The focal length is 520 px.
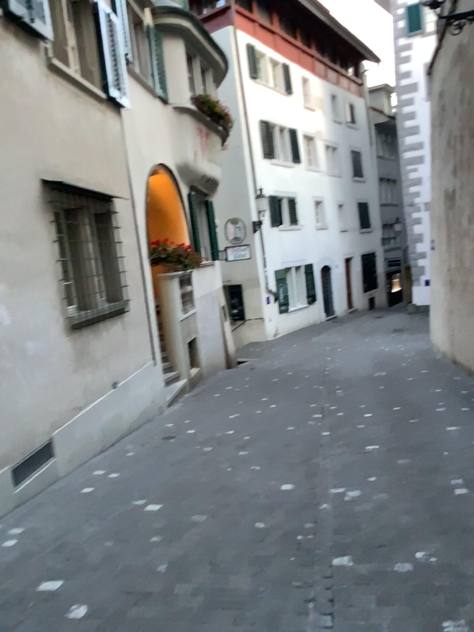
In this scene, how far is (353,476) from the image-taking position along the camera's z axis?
13.9 feet

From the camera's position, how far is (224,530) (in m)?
3.39

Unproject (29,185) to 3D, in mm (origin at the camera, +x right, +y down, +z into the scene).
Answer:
(-1851, -1112, 4688)

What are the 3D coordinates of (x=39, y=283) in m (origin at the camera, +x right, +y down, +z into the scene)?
(-1.80, -0.23, 4.80)

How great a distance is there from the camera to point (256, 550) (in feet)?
10.1

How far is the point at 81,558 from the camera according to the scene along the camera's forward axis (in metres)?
3.11

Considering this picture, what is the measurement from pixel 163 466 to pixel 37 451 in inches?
44.4

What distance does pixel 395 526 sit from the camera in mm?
3232

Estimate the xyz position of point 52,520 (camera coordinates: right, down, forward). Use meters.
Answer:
(-1.31, 1.51, 3.73)

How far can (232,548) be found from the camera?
3131 millimetres

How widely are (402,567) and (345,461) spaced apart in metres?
1.94

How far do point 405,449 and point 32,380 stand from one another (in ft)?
11.1

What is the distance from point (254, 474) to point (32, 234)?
2.91 m

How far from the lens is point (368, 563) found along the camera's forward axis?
282 centimetres

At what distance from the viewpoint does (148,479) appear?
4.55m

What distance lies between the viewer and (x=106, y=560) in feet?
10.0
